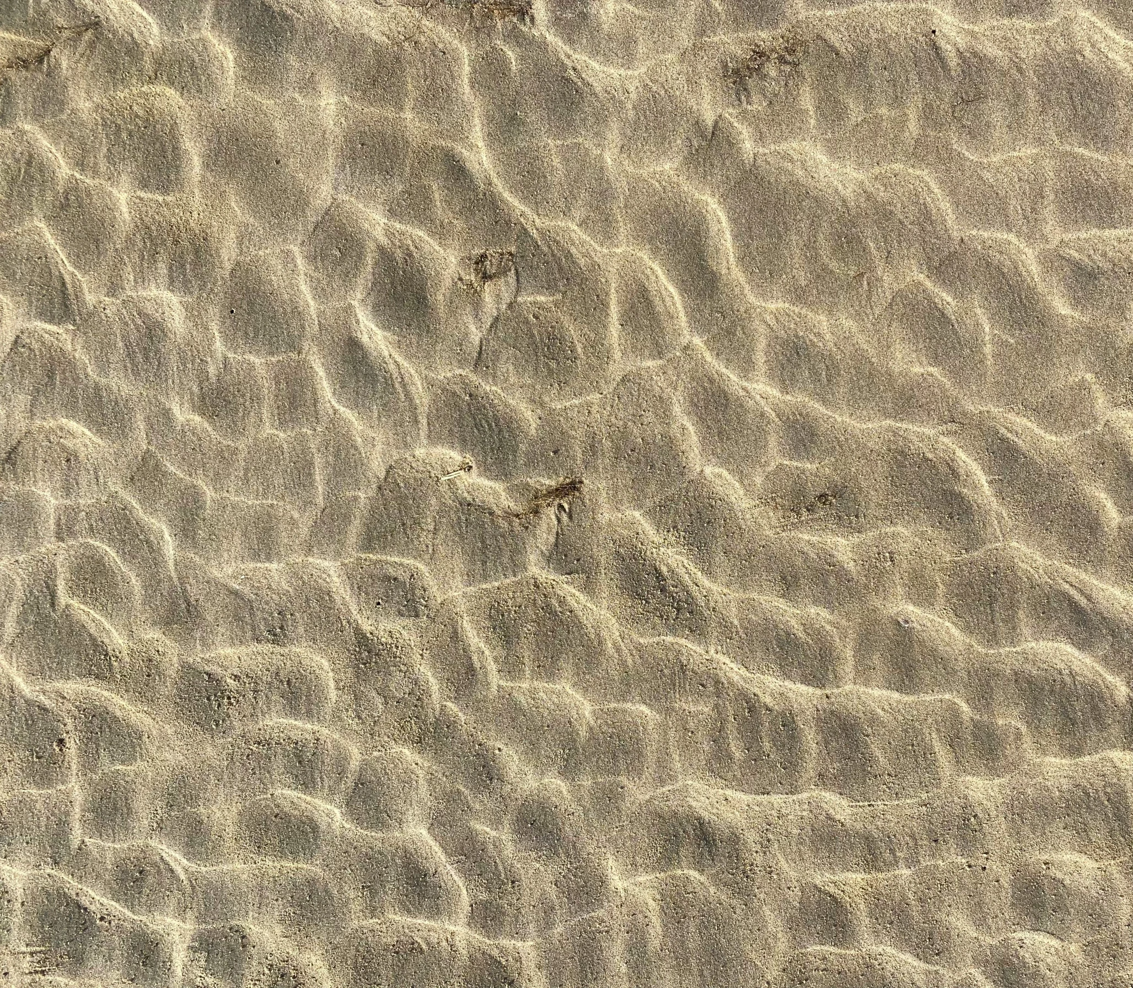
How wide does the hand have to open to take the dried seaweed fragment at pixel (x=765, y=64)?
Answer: 3.7 centimetres
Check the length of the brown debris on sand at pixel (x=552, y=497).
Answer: 5.9 centimetres
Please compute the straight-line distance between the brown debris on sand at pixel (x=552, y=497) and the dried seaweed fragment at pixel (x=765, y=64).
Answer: 37.2 centimetres
